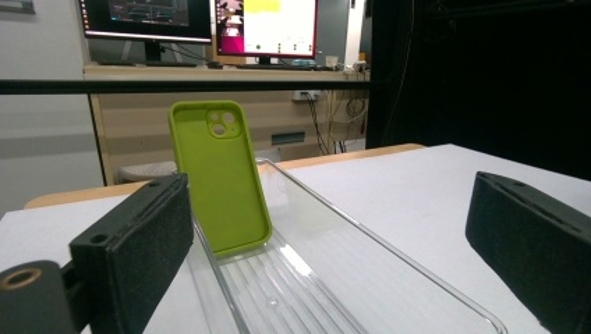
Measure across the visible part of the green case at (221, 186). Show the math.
Physical size: about 15.3 cm
Endpoints: (202, 102), (237, 251)
Size in the image = sqrt((237 - 202)^2 + (251 - 102)^2) = 153 px
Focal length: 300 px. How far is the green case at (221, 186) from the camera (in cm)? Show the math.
Distance from the camera = focal length * physical size / size in the image = 300 * 15.3 / 153 = 30.0 cm
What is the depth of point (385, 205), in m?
0.400
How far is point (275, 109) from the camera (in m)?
1.630
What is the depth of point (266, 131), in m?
1.655
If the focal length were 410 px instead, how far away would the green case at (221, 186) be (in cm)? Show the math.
Distance from the camera = focal length * physical size / size in the image = 410 * 15.3 / 153 = 41.0 cm
